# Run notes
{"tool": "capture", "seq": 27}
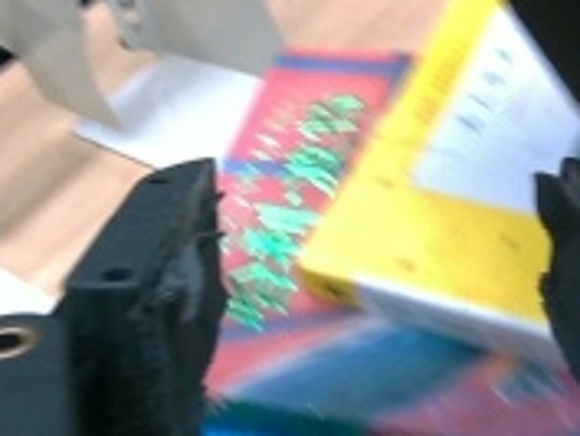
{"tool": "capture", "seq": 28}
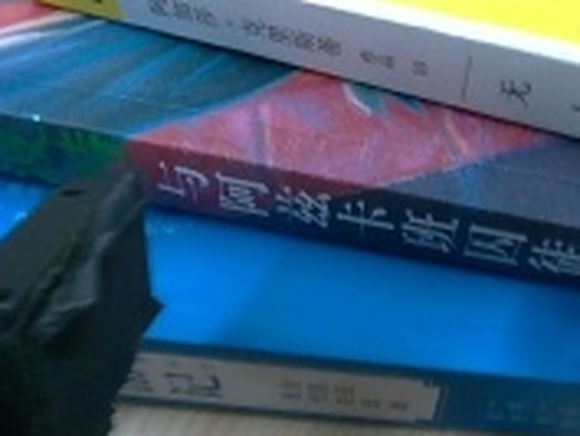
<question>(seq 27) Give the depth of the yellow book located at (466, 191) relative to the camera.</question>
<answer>222 mm</answer>
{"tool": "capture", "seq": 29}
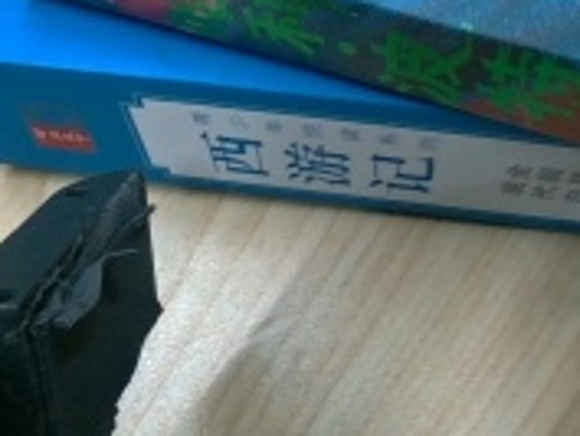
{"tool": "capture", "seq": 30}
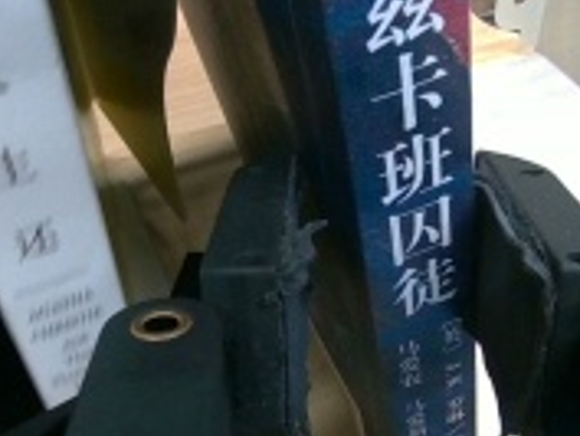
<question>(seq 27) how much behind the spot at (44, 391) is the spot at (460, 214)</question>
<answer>149 mm</answer>
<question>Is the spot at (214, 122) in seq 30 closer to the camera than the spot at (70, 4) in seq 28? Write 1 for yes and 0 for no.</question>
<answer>0</answer>
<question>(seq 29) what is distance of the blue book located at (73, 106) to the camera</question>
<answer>116 mm</answer>
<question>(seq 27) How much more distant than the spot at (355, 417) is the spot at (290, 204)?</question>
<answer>62 mm</answer>
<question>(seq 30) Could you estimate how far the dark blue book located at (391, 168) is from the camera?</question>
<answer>79 mm</answer>
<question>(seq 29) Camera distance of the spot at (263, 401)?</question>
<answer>112 mm</answer>
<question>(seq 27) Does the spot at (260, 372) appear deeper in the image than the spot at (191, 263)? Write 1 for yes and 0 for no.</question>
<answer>1</answer>
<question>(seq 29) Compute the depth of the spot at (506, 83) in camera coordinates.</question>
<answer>87 mm</answer>
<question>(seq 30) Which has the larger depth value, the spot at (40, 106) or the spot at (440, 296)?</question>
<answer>the spot at (440, 296)</answer>
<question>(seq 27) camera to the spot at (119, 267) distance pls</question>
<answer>82 mm</answer>
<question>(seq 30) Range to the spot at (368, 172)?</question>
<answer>78 mm</answer>
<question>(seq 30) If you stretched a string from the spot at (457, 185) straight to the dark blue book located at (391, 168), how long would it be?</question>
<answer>10 mm</answer>
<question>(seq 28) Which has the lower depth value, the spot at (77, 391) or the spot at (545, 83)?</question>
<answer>the spot at (77, 391)</answer>
